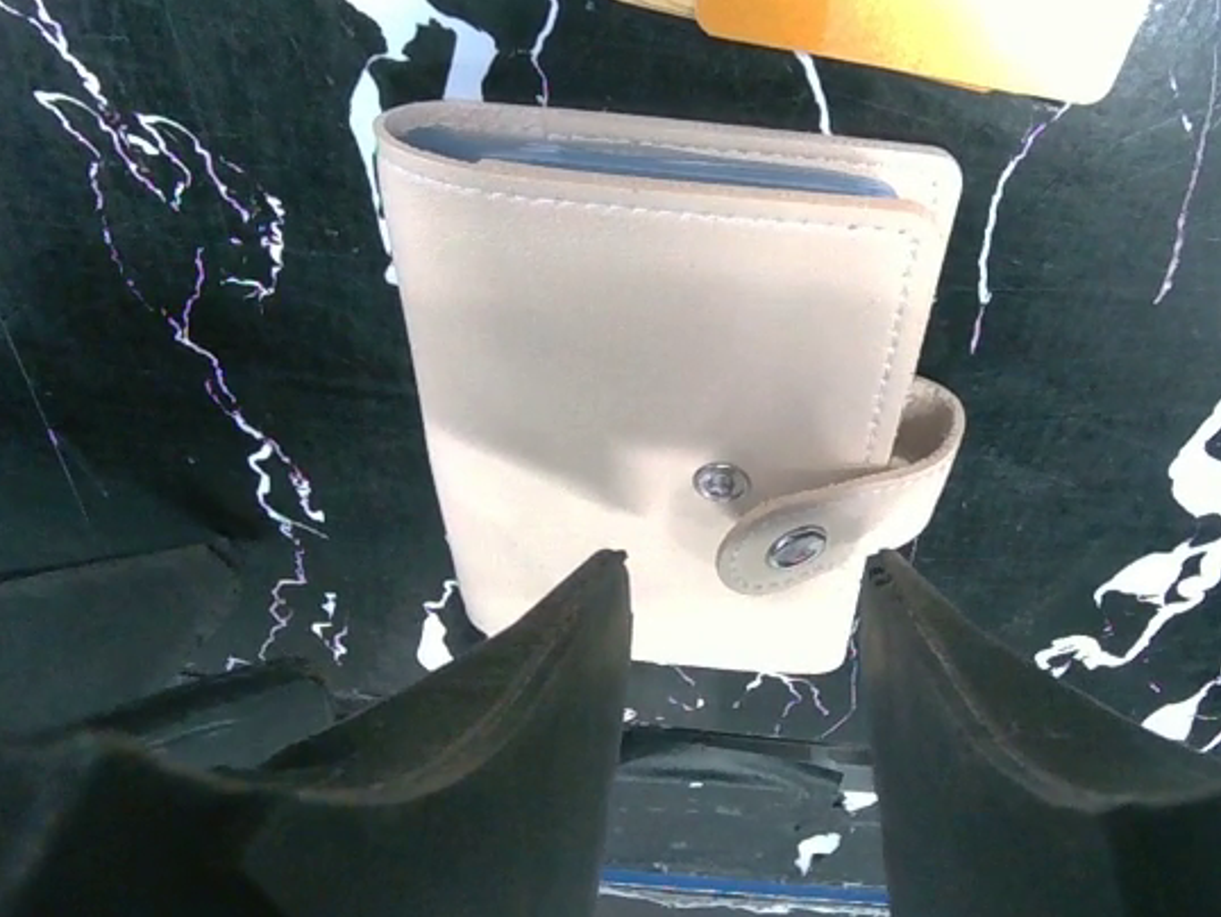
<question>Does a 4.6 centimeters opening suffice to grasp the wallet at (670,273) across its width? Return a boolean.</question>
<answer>False</answer>
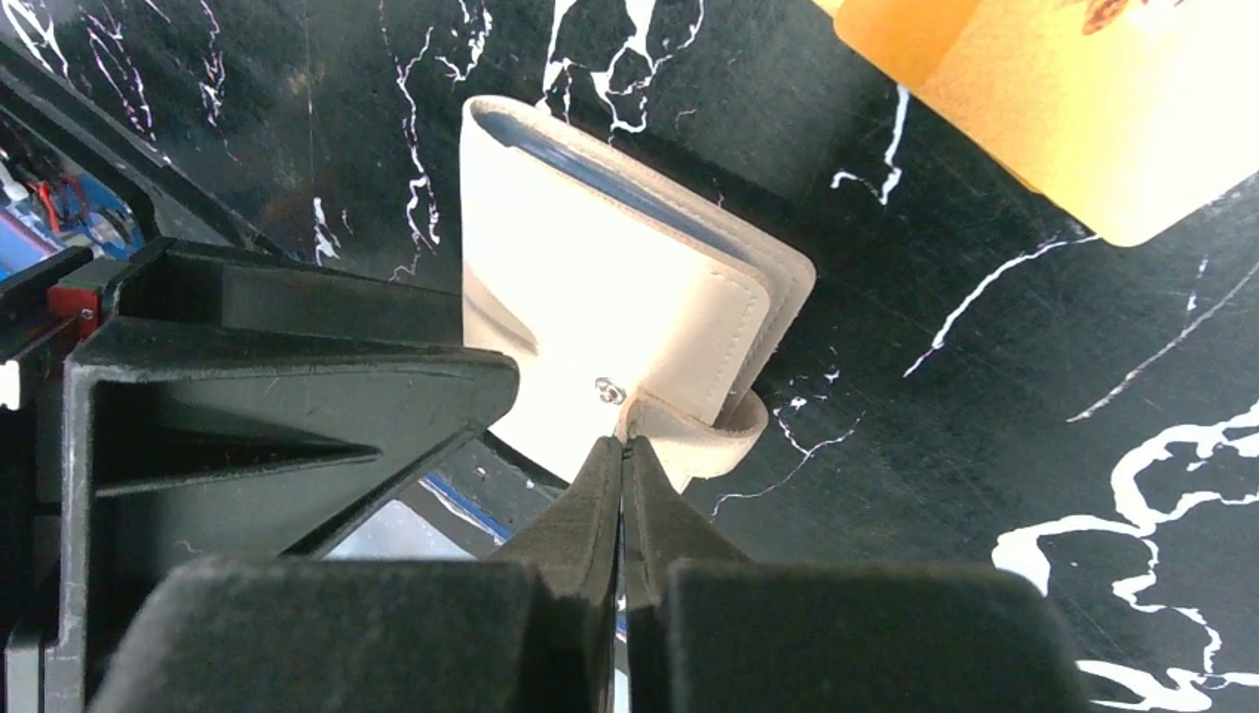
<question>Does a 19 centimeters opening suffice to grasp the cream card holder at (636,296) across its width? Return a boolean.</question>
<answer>True</answer>
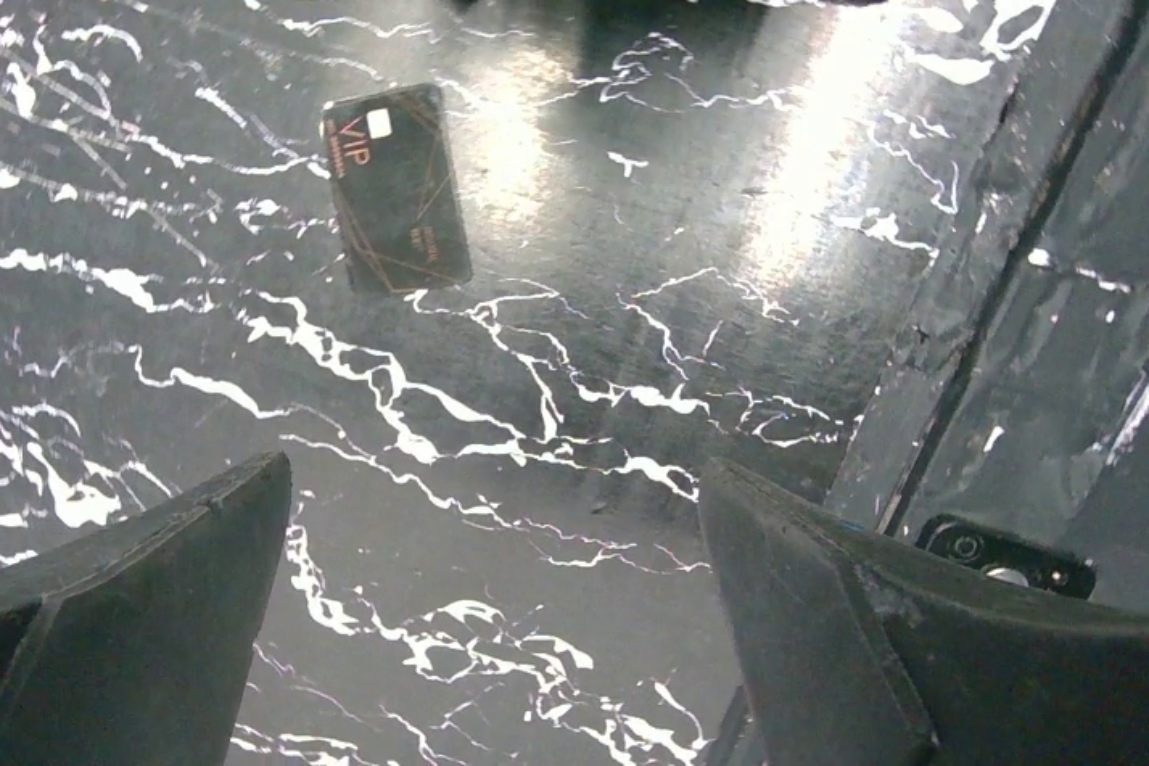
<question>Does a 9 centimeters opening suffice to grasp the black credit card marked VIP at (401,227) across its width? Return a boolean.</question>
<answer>True</answer>
